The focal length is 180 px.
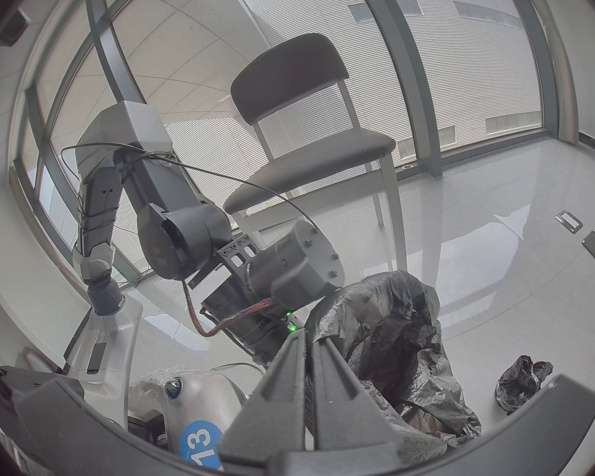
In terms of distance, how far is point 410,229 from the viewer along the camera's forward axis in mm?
679

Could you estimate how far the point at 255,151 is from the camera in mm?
1009

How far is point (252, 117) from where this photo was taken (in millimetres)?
570

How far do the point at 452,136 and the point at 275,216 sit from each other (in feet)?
4.21

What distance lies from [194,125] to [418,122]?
1.36m

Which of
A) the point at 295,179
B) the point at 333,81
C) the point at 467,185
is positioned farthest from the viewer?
the point at 467,185

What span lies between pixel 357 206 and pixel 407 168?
0.40 meters

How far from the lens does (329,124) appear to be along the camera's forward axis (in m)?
0.89

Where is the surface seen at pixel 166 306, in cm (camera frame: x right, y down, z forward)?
(-87.8, 45.1, 102.7)

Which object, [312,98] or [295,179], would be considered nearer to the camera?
[295,179]

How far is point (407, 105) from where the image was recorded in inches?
30.73

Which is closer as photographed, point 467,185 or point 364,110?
point 467,185

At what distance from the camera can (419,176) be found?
952 millimetres

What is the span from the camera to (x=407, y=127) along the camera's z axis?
87.1 centimetres

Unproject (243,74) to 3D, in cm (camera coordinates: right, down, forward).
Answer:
(-19.4, -56.6, 48.7)

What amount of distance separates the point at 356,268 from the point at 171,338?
97.9 centimetres

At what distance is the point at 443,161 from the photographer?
2.827 feet

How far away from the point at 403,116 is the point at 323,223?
2.649 feet

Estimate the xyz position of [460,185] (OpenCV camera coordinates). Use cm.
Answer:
(84.1, -27.2, 71.8)

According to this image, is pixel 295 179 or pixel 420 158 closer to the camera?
pixel 295 179

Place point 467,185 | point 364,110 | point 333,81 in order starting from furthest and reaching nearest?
point 364,110, point 467,185, point 333,81

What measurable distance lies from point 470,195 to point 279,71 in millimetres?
966

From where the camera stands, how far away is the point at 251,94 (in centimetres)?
52.2
